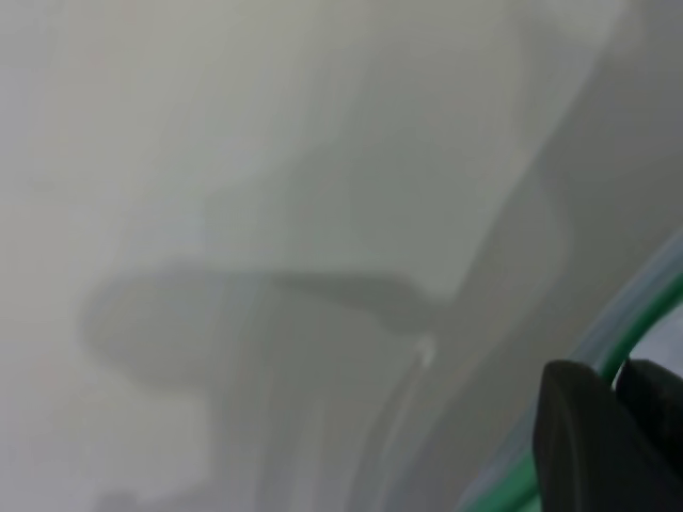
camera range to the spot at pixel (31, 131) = 19.2 cm
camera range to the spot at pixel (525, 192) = 21.0 cm
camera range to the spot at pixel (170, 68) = 19.8 cm
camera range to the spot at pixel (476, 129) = 21.2 cm
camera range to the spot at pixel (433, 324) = 20.3 cm
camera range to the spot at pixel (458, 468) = 20.4 cm
